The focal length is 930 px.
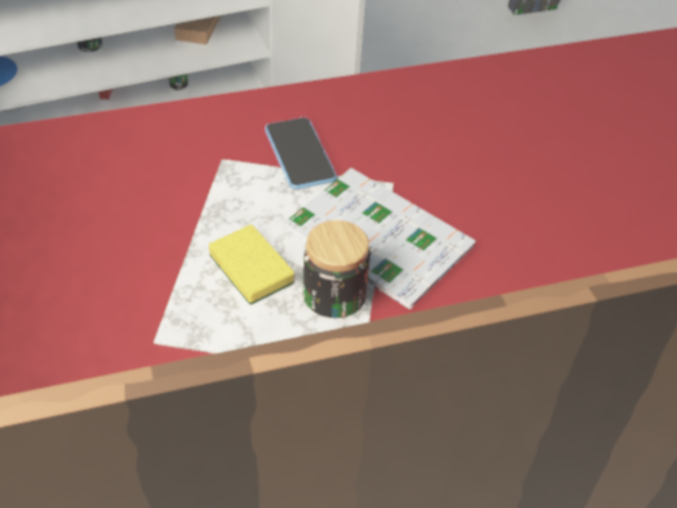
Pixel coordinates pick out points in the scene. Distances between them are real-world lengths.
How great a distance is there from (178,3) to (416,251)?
4.364 feet

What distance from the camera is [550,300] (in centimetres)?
59.3

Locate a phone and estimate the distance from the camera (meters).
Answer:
(299, 153), 1.411 meters

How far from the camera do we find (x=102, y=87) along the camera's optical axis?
2.346 metres

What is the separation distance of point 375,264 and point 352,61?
0.901 meters

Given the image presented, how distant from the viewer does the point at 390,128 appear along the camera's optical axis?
1.479 metres

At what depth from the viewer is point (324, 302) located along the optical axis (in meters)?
1.181

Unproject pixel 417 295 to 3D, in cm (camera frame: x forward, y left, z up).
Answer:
(122.8, -10.5, -5.5)

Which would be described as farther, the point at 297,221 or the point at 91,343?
the point at 297,221

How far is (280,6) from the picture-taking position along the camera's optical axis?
7.579 ft

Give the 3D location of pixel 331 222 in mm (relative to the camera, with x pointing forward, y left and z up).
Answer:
(1176, 10, 40)

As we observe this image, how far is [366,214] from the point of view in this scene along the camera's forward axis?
1326mm

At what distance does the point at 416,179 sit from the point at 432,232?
124mm

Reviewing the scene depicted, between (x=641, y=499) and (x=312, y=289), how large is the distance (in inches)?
18.80

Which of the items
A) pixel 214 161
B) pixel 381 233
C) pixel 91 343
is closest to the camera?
pixel 91 343

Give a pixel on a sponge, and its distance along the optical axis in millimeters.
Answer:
(251, 264), 1232 millimeters

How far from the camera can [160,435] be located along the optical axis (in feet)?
1.851

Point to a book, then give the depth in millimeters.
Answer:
(391, 232), 1304 millimeters

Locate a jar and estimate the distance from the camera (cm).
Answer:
(336, 268), 113.5 cm

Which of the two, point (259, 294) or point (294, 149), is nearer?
point (259, 294)

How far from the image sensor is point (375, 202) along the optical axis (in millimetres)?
1343
